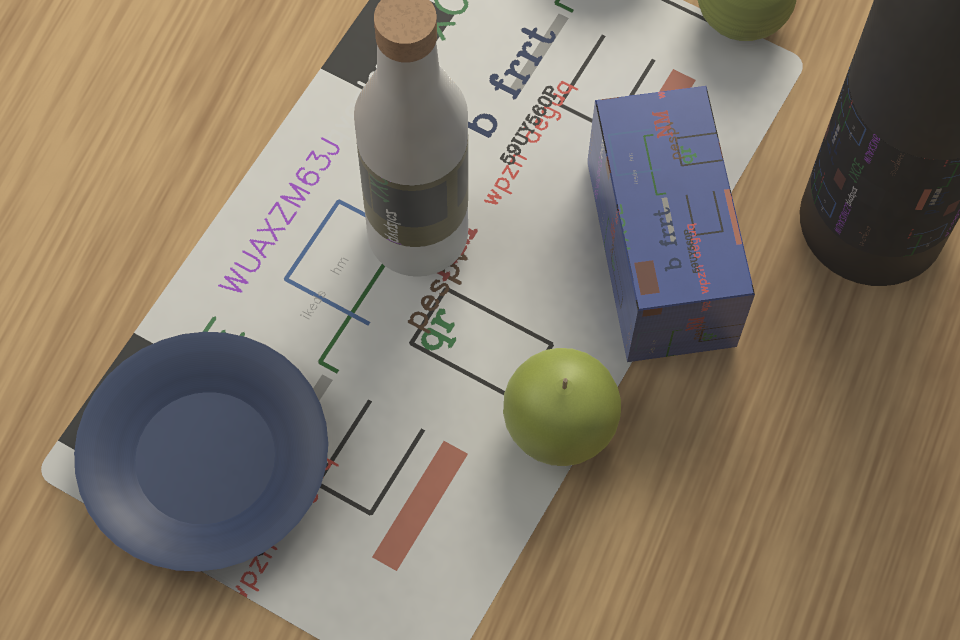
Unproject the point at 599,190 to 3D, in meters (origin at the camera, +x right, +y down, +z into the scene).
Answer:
(0.070, -0.076, 1.070)

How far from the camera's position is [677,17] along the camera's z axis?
1.148m

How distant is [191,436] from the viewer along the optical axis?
103.1 centimetres

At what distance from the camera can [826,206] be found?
1035 millimetres

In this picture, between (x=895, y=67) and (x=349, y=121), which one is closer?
(x=895, y=67)

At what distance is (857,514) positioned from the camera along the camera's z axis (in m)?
1.020

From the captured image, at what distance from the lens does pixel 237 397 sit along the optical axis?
104.1cm

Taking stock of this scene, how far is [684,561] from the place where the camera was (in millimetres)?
1009

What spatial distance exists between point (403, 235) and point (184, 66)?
207mm

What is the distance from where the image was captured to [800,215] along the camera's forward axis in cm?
109.2

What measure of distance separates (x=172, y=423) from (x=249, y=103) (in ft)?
0.700

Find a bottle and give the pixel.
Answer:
[412,146]

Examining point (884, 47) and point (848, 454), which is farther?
point (848, 454)

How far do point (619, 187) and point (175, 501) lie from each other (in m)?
0.302

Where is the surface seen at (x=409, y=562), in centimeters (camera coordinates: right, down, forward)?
(-3.9, 13.3, 100.7)

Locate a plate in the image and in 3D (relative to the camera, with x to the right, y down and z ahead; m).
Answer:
(201, 451), at (-0.156, 0.074, 1.028)

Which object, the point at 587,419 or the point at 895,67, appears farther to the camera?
the point at 587,419

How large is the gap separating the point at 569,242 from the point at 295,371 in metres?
0.182

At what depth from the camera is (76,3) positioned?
1151 mm
